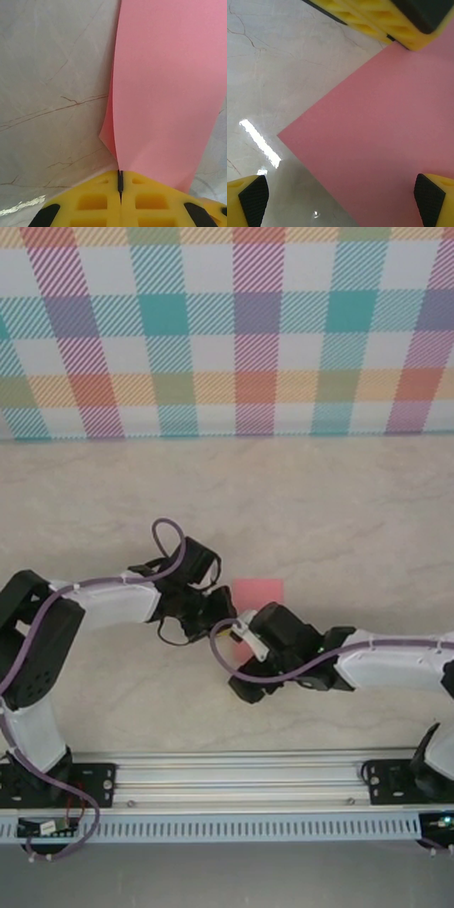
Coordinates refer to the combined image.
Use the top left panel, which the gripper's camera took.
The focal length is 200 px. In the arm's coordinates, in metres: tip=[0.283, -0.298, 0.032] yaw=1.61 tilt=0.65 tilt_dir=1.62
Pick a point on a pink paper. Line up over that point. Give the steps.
Pink paper: at (182, 76)
Where the gripper would land: (105, 166)
Gap right in the image ~ 0.051 m
Gap up in the image ~ 0.039 m
Image right, in the arm's axes = (cos(yaw), sin(yaw)) = (cos(1.61), sin(1.61)) = (-0.039, 0.999)
Image up, in the arm's axes = (-sin(yaw), cos(yaw)) = (-0.999, -0.039)
Move = gap right * image right + gap up * image up = 0.051 * (-0.039, 0.999) + 0.039 * (-0.999, -0.039) = (-0.041, 0.049) m
New position = tip + move = (0.283, -0.298) + (-0.041, 0.049) = (0.242, -0.249) m
Distance to move = sqrt((-0.041)**2 + 0.049**2) = 0.064 m
Already lined up (within 0.02 m)? 0.064 >= 0.02, so no
